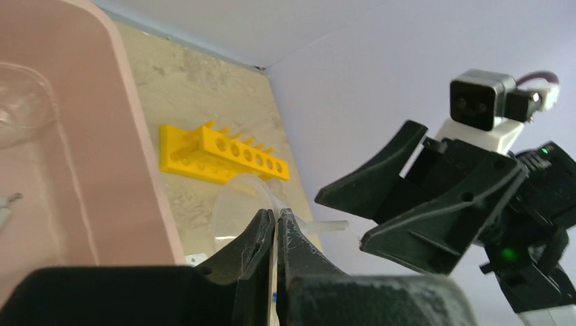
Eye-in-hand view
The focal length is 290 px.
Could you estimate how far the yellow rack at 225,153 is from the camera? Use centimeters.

Roughly 44 cm.

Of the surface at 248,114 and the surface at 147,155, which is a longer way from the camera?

The surface at 248,114.

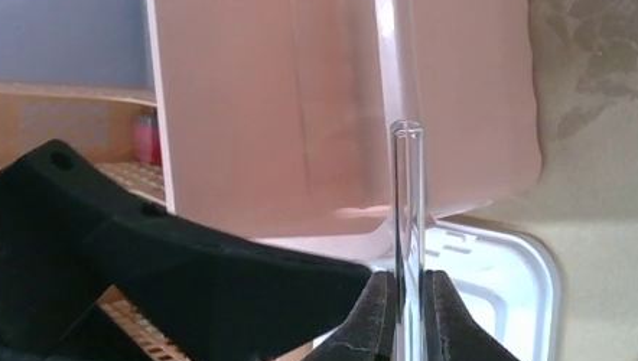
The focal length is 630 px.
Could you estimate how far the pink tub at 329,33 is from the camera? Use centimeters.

Roughly 49 cm.

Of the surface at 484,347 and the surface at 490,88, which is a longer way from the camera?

The surface at 490,88.

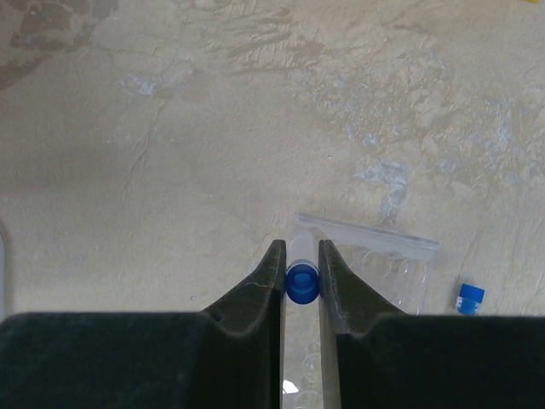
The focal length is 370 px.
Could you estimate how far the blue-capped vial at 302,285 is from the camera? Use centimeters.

Roughly 11 cm.

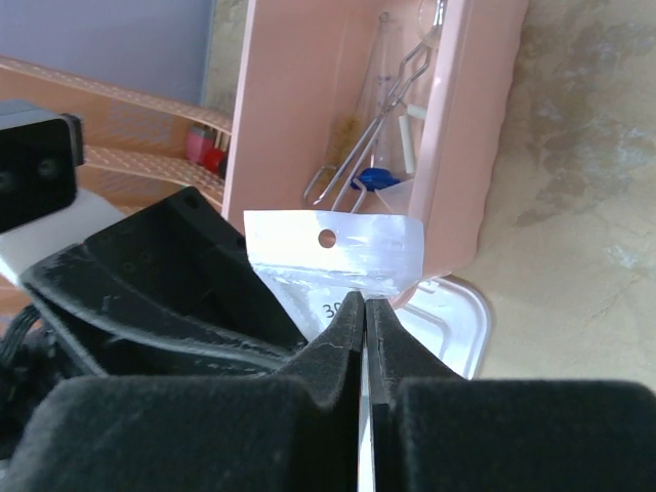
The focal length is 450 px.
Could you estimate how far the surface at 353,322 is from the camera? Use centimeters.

Roughly 11 cm.

